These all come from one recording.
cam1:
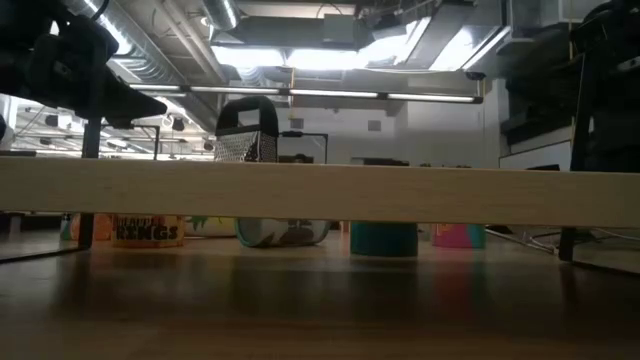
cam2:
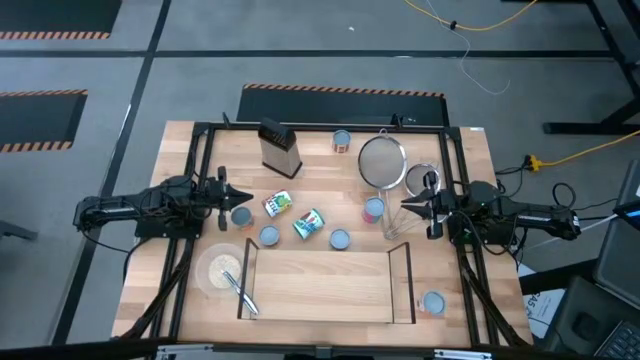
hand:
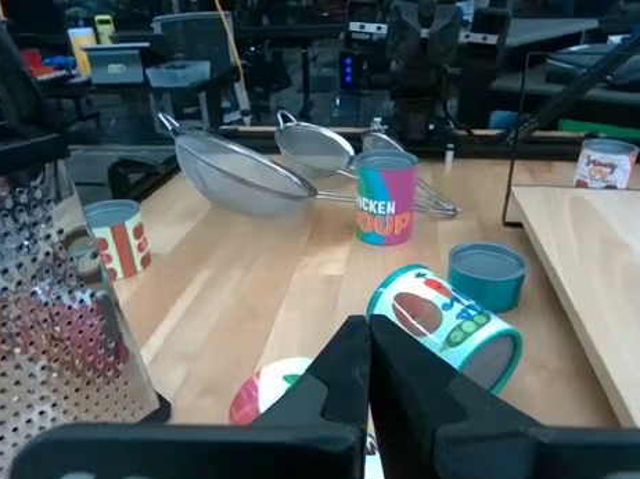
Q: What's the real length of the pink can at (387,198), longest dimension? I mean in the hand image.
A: 95 millimetres.
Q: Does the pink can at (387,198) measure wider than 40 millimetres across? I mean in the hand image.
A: Yes.
